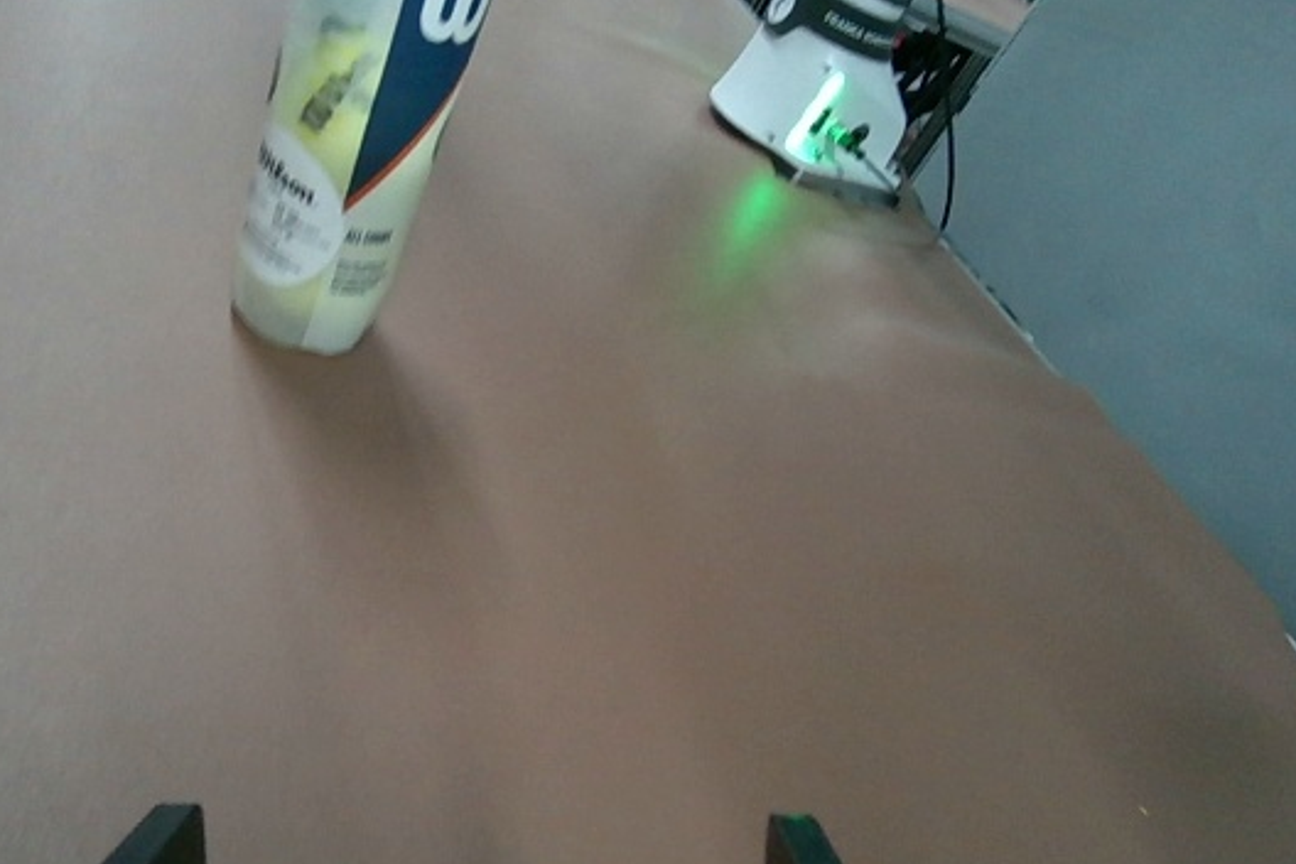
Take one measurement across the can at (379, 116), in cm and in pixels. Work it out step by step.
Physical size ~ 6.8 cm
Edges: (276, 79), (438, 138)
Size in pixels = sqrt((438 - 276)**2 + (138 - 79)**2) = 172 px
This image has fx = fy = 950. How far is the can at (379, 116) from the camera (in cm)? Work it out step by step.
Distance = focal length * physical size / size in pixels = 950 * 6.8 / 172 = 37.6 cm
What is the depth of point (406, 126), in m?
0.385
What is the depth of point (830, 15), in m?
0.851
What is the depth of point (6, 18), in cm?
56.4
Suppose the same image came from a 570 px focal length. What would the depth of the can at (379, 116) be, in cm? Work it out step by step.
Distance = focal length * physical size / size in pixels = 570 * 6.8 / 172 = 22.5 cm
